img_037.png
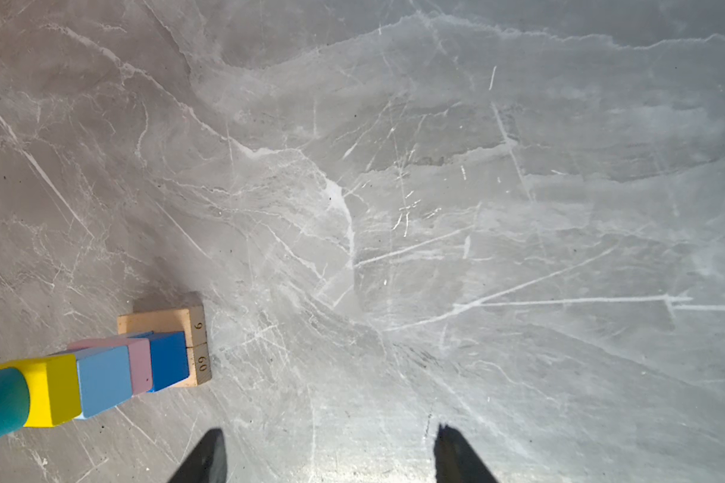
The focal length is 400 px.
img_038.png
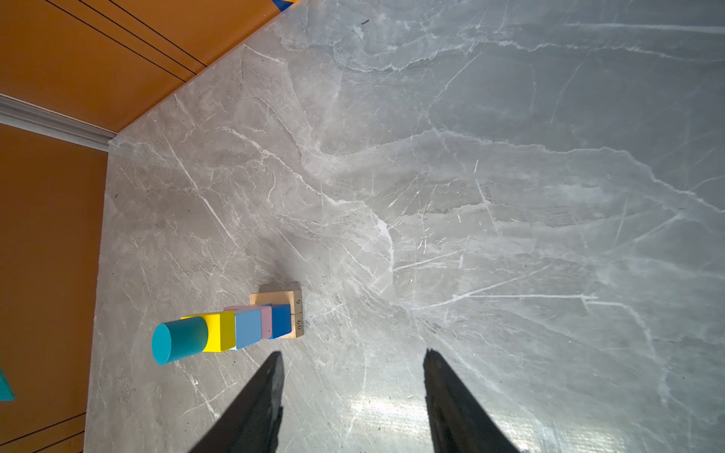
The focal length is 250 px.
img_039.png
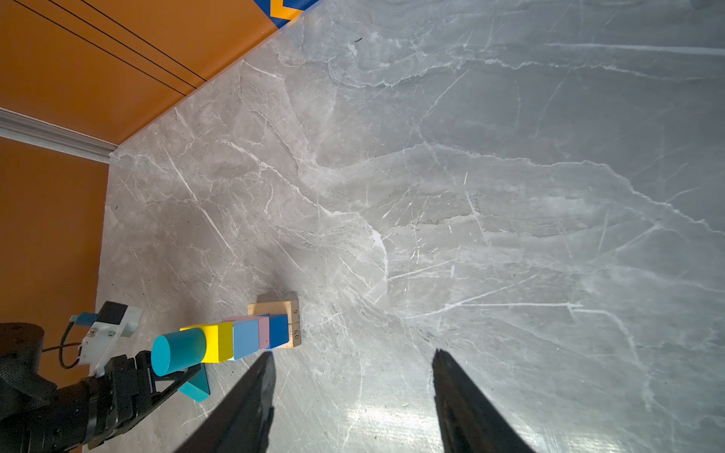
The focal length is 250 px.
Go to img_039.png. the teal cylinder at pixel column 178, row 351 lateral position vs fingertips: Left 5.7 in.
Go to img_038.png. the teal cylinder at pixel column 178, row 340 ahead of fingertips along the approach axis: 3.2 in.
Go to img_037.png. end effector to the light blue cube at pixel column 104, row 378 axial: 4.0 in.
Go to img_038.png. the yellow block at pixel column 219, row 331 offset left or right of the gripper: Left 4.5 in.
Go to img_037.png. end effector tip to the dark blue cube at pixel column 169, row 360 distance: 8.0 in.
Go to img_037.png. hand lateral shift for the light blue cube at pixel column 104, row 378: Left 4.9 in.
